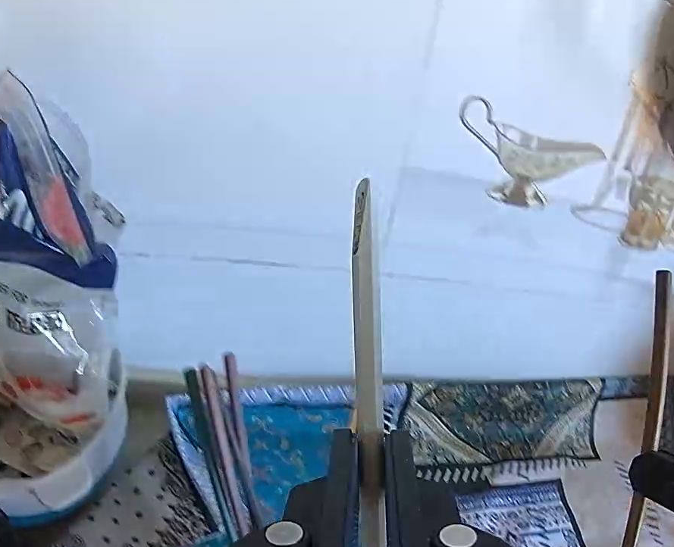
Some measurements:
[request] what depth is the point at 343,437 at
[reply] 11.3 cm, roughly.
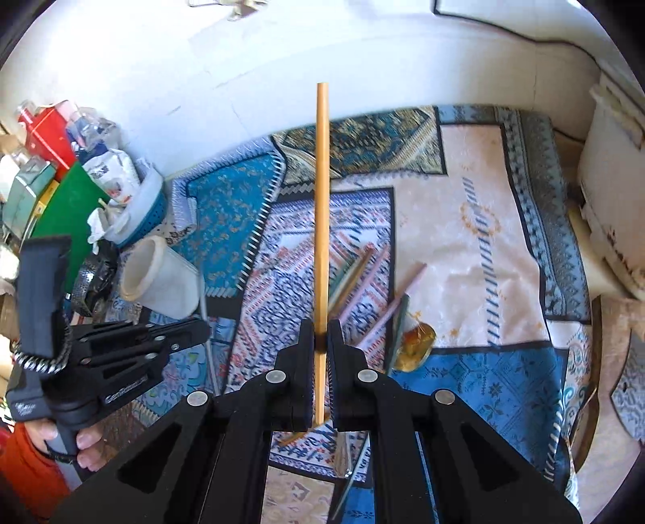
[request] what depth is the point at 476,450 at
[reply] 4.3 cm, roughly.
